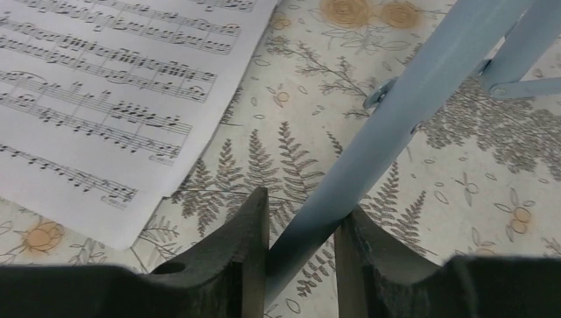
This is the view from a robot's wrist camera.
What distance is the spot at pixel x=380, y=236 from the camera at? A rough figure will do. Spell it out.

four inches

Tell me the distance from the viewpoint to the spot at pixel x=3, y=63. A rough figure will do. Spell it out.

eleven inches

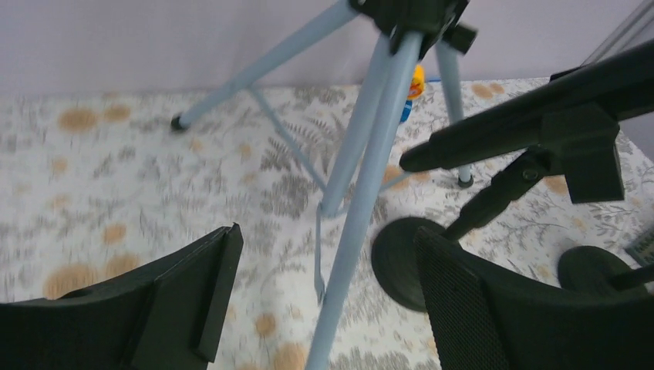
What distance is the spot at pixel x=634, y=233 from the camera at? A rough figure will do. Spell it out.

eighteen inches

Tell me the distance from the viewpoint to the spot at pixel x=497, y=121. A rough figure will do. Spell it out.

eight inches

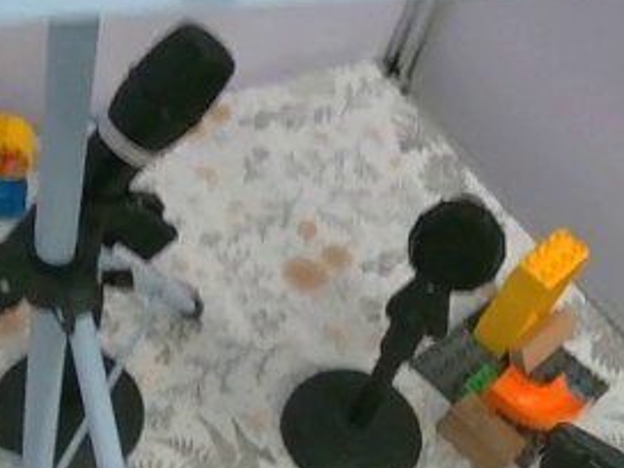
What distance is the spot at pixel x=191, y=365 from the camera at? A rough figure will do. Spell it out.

thirty inches

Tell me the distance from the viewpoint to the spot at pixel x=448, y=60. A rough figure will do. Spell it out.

forty-three inches

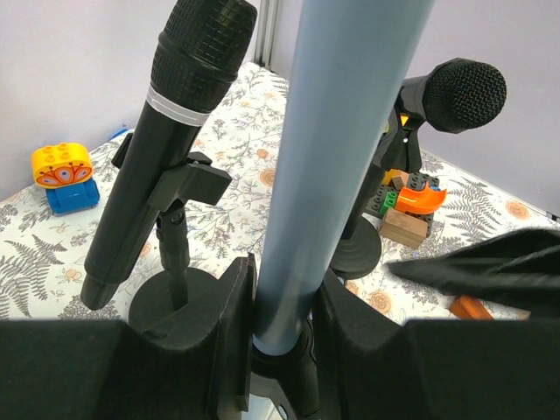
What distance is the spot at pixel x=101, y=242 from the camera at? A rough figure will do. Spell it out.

ten inches

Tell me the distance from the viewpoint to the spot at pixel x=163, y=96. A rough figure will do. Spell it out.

eight inches

